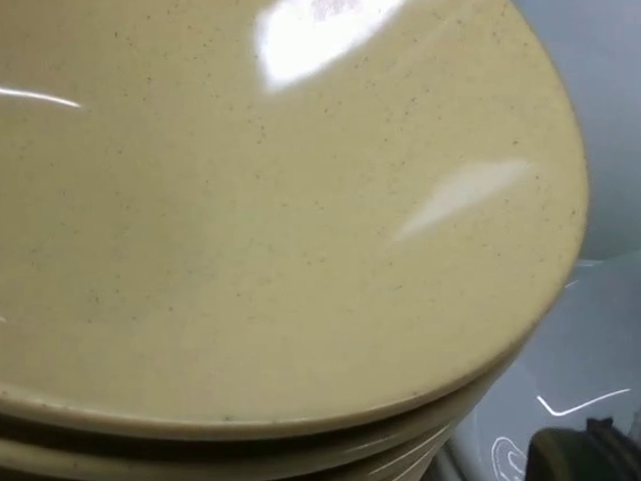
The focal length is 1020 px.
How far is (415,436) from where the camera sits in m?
0.192

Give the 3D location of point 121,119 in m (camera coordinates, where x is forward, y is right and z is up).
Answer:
(0.299, -0.059, 0.036)

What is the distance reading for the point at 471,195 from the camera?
0.259 meters

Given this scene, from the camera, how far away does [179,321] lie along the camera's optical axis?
25.9 centimetres

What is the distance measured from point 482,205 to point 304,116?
0.226ft

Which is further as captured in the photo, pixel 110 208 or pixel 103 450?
pixel 110 208

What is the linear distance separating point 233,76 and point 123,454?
0.173 metres

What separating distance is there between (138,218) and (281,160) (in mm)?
45

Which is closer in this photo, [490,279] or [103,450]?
[103,450]

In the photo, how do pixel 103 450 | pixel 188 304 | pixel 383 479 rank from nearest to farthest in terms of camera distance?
pixel 103 450 < pixel 383 479 < pixel 188 304

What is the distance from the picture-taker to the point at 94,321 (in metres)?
0.253

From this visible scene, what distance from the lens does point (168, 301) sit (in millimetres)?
264

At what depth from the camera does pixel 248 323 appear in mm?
259

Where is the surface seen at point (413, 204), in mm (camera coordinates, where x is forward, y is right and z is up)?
(272, 24, 10)

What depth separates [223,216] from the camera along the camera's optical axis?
0.289 metres

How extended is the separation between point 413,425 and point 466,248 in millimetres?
77

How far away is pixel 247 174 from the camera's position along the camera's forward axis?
29.7 cm

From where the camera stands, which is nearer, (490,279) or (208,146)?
(490,279)

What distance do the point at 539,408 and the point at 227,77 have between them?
0.440 feet

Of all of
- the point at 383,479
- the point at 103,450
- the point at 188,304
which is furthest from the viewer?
the point at 188,304

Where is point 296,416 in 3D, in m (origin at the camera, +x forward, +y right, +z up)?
(0.154, -0.004, -0.026)

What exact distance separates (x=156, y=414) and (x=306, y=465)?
0.104ft

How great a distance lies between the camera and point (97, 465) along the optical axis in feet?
0.494
